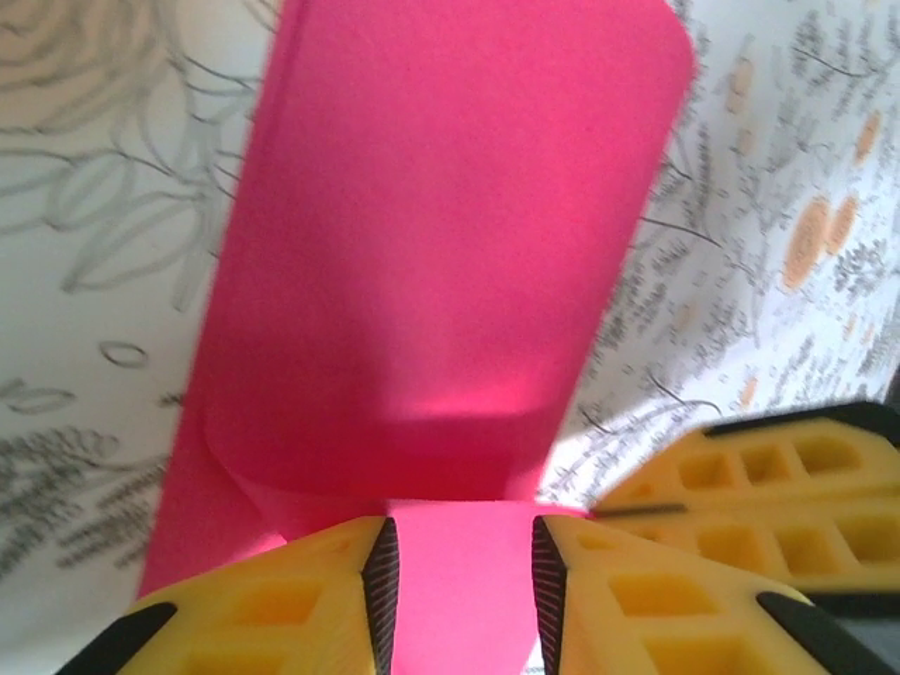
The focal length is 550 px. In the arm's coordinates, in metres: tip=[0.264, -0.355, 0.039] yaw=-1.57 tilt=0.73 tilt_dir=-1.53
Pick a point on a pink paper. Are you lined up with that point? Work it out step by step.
Pink paper: pixel (454, 155)
Going straight down, the gripper lands at: (394, 481)
Error right in the picture: about 0.017 m
Error up in the picture: about 0.060 m
Picture right, in the arm's axes = (cos(yaw), sin(yaw)) = (cos(-1.57), sin(-1.57)) = (0.001, -1.000)
Picture up, in the arm's axes = (-sin(yaw), cos(yaw)) = (1.000, 0.001)
Move = error right * picture right + error up * picture up = 0.017 * (0.001, -1.000) + 0.060 * (1.000, 0.001) = (0.060, -0.017) m
Target = tip + move = (0.264, -0.355) + (0.060, -0.017) = (0.324, -0.372) m
Length of the move = sqrt(0.060^2 + (-0.017)^2) = 0.062 m
Lined up (within 0.02 m)? 0.062 >= 0.02, so no
